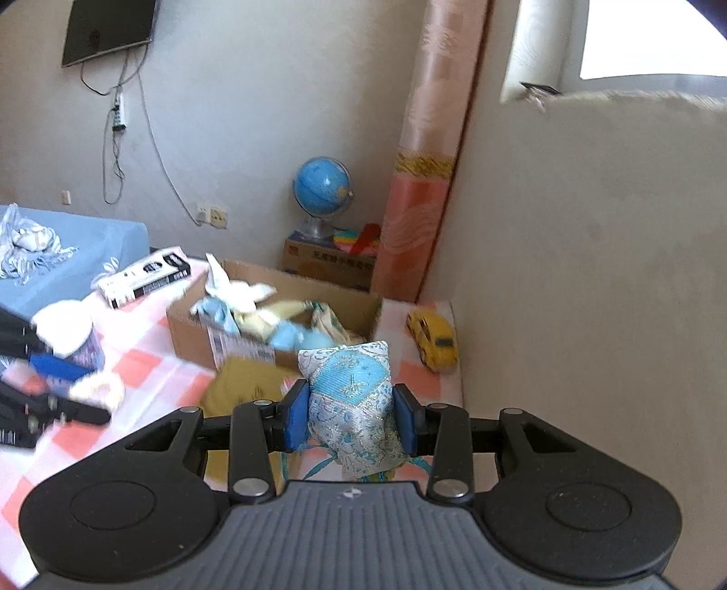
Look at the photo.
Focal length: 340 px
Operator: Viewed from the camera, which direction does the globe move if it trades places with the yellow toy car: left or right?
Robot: right
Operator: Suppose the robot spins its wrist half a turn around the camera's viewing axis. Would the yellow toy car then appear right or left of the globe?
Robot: left
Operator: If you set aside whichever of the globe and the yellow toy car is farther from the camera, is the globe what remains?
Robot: no
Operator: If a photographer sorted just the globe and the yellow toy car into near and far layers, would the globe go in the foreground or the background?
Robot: the background
